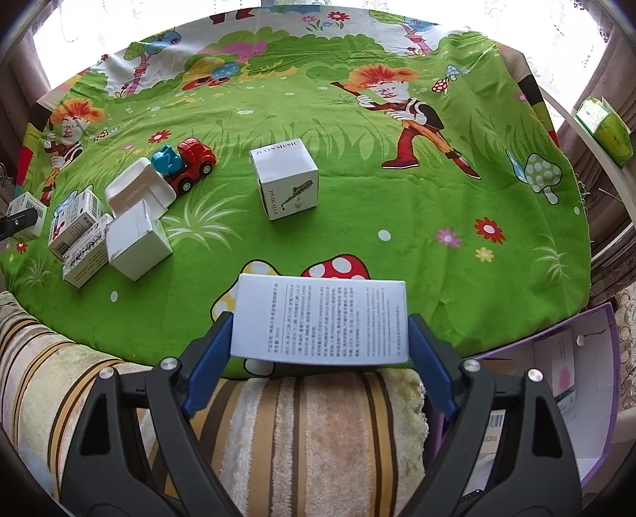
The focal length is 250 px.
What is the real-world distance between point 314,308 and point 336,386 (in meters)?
0.043

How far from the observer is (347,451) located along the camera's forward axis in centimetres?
7.4

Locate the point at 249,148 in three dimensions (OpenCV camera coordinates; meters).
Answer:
(-0.074, -0.101, 0.229)

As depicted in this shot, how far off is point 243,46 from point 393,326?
534mm

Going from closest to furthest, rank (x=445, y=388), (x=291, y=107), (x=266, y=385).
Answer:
(x=445, y=388) < (x=266, y=385) < (x=291, y=107)

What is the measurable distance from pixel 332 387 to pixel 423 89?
1.293 feet

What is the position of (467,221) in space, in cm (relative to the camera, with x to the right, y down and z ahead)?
(12.9, -2.3, 18.9)

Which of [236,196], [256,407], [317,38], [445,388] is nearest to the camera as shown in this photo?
[445,388]

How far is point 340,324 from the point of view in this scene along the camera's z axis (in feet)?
0.367

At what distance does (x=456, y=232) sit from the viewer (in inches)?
7.17

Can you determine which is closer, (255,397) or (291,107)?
(255,397)

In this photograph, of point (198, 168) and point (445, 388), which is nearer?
point (445, 388)

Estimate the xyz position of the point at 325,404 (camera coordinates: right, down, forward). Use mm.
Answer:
(2, 72, 96)

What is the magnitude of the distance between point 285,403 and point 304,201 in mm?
137

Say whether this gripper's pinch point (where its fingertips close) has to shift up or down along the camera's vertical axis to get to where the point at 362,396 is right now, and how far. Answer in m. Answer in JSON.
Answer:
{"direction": "down", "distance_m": 0.037}

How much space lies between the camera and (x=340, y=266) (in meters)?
0.168

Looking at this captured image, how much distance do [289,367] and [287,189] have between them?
0.379 feet

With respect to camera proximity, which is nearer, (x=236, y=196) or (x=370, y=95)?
(x=236, y=196)

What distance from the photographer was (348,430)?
0.083 metres

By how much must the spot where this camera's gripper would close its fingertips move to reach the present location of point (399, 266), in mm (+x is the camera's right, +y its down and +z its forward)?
(54, -23, 38)

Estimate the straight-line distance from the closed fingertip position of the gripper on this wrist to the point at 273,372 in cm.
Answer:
4.9

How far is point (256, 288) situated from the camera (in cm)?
11.8

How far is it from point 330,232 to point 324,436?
137mm

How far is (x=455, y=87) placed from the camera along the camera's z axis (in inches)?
9.74

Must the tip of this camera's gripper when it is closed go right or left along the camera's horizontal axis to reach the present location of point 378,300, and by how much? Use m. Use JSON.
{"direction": "right", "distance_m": 0.027}

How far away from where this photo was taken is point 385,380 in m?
0.117

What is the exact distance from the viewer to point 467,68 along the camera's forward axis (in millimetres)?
252
